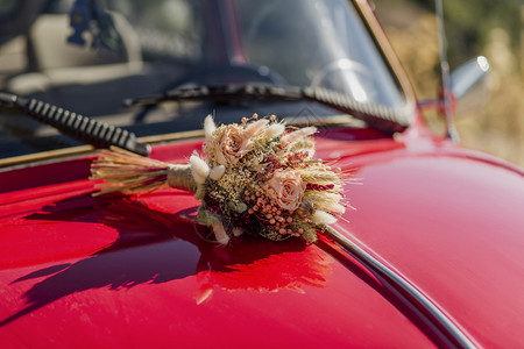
the bridal bouquet @ (240, 179) long side: 0.3 m
the windshield wiper @ (284, 93) major axis length: 0.5 m
depth at the cream rose @ (285, 189): 1.2 m
the windshield wiper @ (284, 93) distance from viewpoint: 1.6 m
3D dist the windshield wiper @ (284, 93) to the cream rose @ (285, 189): 0.4 m
